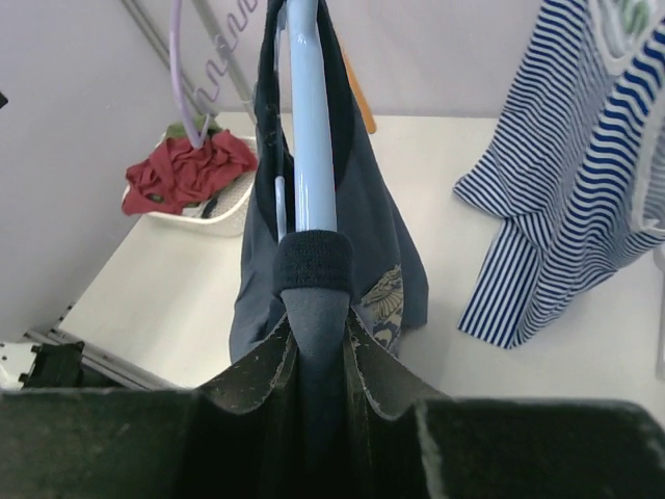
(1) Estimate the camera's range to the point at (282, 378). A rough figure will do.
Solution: About 80 mm.
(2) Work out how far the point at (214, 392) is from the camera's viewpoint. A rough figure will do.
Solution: About 71 mm.
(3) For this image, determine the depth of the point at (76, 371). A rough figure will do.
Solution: About 660 mm.
